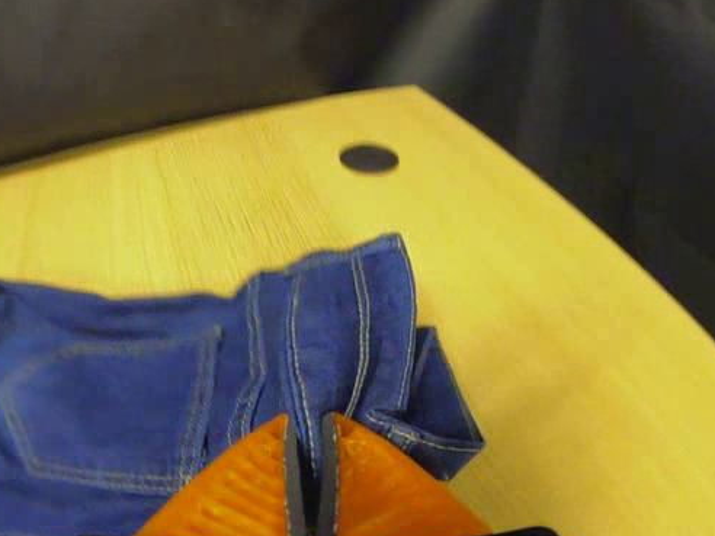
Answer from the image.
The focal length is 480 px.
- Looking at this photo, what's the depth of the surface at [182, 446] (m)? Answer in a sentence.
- Looking through the camera, the surface at [182, 446] is about 0.187 m away.
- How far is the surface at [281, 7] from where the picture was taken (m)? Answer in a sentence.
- The image puts the surface at [281, 7] at a depth of 0.392 m.
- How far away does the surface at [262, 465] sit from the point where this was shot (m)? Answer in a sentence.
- From where the picture was taken, the surface at [262, 465] is about 0.111 m away.
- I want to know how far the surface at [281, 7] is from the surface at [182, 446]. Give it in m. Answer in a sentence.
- A string stretched from the surface at [281, 7] to the surface at [182, 446] would measure 0.434 m.
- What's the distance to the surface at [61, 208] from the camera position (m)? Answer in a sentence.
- The distance between the lens and the surface at [61, 208] is 0.350 m.
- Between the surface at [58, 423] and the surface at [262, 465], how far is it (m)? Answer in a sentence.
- The straight-line distance between the surface at [262, 465] and the surface at [58, 423] is 0.140 m.
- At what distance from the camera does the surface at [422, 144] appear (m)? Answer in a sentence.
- The distance from the camera to the surface at [422, 144] is 0.449 m.
